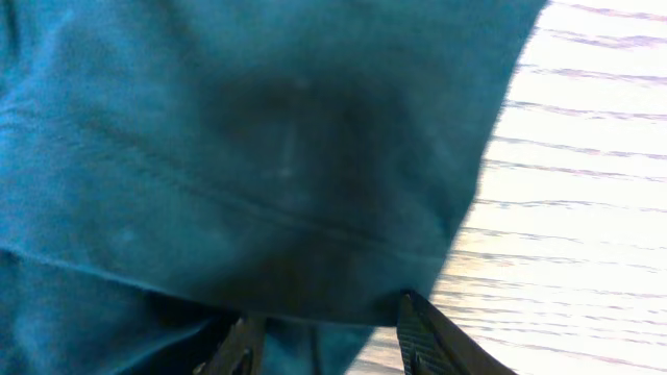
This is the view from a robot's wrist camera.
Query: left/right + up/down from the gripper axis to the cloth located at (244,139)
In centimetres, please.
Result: The gripper should go 2.5 cm left and 4.2 cm up.
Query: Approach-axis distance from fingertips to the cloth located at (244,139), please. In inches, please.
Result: The cloth located at (244,139): 1.0 in.
